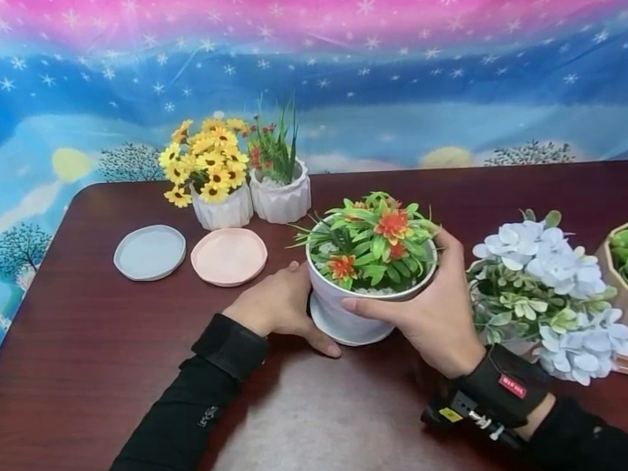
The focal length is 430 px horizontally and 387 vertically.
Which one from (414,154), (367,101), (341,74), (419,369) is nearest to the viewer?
(419,369)

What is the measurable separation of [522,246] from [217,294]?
35.2cm

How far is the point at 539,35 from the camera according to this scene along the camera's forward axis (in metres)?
0.556

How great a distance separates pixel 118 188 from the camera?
2.406 ft

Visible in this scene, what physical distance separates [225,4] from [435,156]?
15.69 inches

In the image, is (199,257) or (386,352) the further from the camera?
(199,257)

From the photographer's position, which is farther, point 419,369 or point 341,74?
point 341,74

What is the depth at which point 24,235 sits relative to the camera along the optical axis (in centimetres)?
58.1

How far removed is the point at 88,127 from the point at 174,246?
0.821 feet

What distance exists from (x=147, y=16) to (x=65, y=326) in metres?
0.457

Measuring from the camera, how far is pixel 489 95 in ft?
2.113

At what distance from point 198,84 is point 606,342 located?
551 millimetres

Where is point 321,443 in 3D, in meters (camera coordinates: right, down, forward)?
(0.007, 0.242, 0.446)

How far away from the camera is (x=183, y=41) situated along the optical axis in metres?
0.542

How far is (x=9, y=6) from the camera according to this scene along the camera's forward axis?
45.0 centimetres

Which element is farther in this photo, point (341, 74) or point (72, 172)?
point (72, 172)

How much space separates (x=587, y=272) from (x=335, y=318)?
0.819ft

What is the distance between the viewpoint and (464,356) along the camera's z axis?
38.4cm

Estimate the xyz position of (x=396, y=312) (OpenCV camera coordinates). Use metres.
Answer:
(0.072, 0.077, 0.398)

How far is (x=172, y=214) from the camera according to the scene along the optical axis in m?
0.722

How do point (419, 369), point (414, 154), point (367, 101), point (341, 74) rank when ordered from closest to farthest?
point (419, 369) → point (341, 74) → point (367, 101) → point (414, 154)

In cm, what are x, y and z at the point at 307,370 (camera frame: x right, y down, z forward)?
(-0.8, 17.4, 49.6)

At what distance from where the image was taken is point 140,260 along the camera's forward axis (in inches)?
23.01
